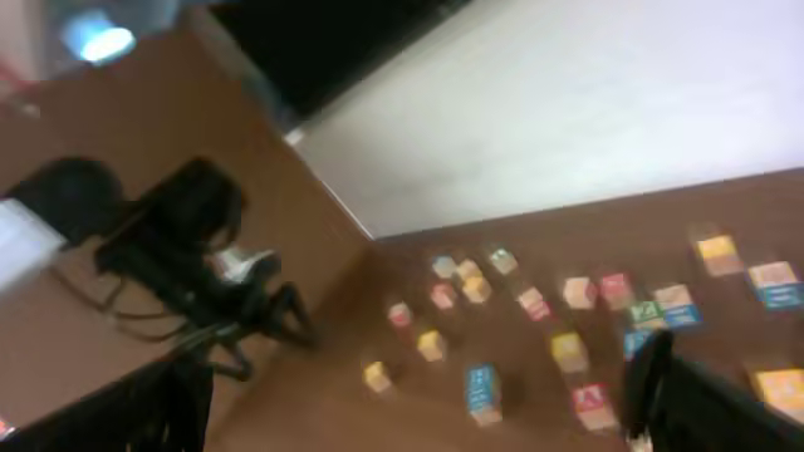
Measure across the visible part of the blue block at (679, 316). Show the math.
True span ≈ 3.4 cm
Endpoints: (665, 320), (698, 313)
Apparent span = √((698 - 665)² + (320 - 313)²) = 34 px
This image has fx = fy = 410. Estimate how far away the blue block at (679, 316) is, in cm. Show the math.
Distance = focal length · true span / apparent span = 410 · 3.4 / 34 = 41.0 cm
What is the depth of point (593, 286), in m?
0.549
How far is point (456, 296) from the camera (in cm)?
75.0
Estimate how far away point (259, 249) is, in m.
1.077
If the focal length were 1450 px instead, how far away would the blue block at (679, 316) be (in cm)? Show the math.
Distance = focal length · true span / apparent span = 1450 · 3.4 / 34 = 145.0 cm
